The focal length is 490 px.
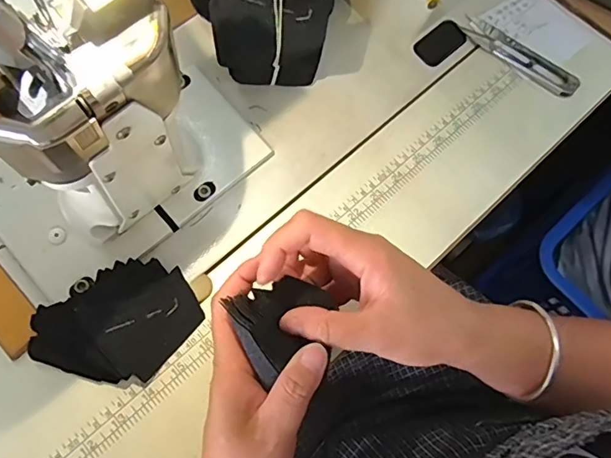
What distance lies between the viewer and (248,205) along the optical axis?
387 mm

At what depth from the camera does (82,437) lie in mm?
326

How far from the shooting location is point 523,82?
0.45 metres

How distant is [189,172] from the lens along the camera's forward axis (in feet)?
1.20

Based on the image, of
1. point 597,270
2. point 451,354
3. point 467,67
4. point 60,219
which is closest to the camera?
point 451,354

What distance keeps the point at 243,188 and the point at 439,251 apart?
16.2 centimetres

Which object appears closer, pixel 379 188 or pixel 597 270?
pixel 379 188

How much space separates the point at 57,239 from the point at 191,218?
9.7cm

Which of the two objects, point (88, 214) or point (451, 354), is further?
point (88, 214)

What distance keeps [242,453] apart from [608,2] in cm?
50.1

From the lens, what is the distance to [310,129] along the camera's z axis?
414mm

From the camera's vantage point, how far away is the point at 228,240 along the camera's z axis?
1.238 feet

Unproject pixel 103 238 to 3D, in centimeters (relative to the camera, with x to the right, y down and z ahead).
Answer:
(-14.8, 0.7, 35.3)

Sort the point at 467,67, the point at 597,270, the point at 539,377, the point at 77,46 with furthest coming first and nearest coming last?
1. the point at 597,270
2. the point at 467,67
3. the point at 539,377
4. the point at 77,46

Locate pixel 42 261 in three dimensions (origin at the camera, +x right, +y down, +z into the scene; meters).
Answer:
(-0.190, 0.024, 0.349)

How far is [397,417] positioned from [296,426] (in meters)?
0.25

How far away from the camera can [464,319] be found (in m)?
0.28

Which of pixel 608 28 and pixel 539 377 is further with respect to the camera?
pixel 608 28

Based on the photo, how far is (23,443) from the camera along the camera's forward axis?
321mm

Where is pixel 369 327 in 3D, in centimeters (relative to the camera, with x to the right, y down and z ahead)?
(3.5, 5.3, 26.8)

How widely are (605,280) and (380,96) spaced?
499mm

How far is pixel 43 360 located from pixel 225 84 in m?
0.25

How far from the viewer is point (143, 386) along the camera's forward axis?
0.34 metres
